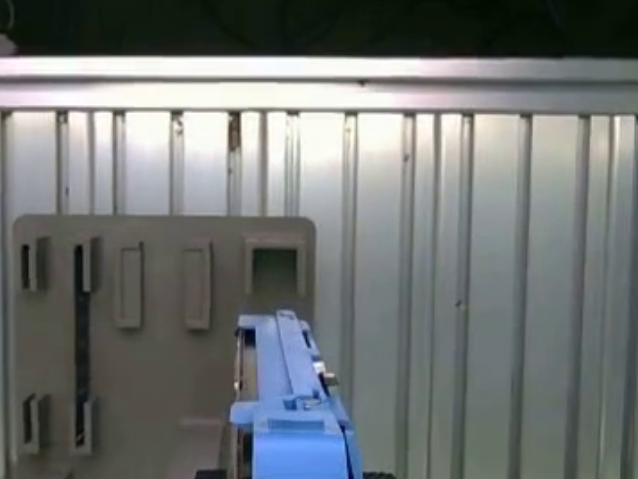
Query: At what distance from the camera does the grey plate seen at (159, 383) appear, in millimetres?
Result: 481 mm from the camera.
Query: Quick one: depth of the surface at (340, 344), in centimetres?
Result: The camera is 49.9 cm from the surface at (340, 344).
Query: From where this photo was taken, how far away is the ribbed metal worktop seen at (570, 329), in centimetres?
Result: Roughly 51.0 cm from the viewpoint.
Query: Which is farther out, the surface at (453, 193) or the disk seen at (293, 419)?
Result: I'd go with the surface at (453, 193).
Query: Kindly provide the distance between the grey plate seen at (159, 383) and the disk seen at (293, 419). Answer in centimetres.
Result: The distance is about 36.4 cm.
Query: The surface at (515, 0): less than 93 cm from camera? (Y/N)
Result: N.
